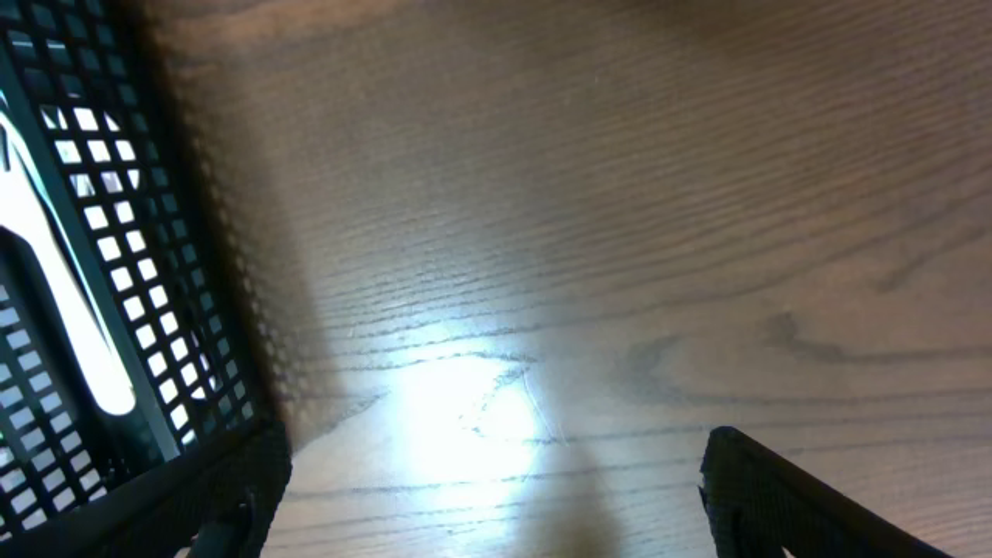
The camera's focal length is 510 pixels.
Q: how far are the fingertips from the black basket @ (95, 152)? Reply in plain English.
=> Estimated at 19.7 cm.
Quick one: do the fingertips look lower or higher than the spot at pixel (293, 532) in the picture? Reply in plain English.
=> In the picture, the fingertips appear higher than the spot at pixel (293, 532).
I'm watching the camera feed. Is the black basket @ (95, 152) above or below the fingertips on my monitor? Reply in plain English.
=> The black basket @ (95, 152) appears above the fingertips in the picture.
